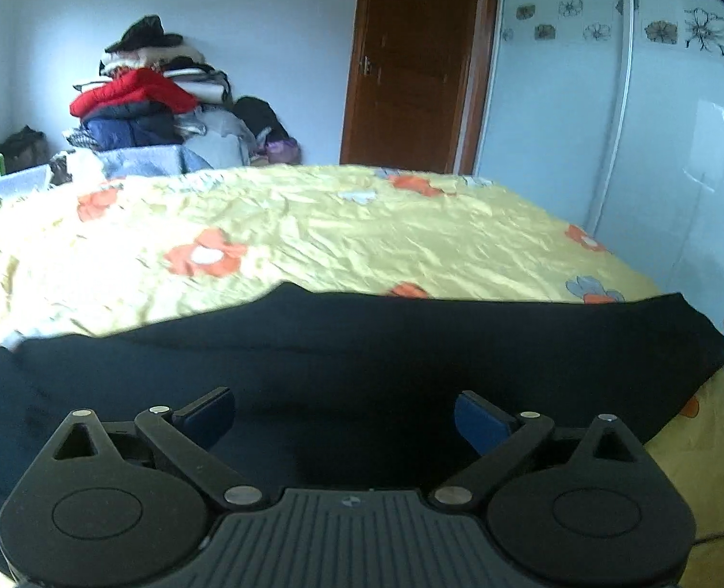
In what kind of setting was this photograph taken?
A bedroom
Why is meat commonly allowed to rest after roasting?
Resting allows the juices to redistribute, so that less liquid is lost when the meat is carved.
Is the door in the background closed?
Yes, the door in the background is closed.
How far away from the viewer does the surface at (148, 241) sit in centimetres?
35.2
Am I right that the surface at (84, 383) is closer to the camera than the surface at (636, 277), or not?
yes
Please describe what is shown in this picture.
A black cloth lies across a yellow floral bed covering in front of a gripper, with a pile of clothes, a brown door and a pale glossy panelled surface in the background.
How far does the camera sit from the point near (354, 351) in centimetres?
21.1
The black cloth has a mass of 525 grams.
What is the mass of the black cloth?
The mass of the black cloth is 525 grams.
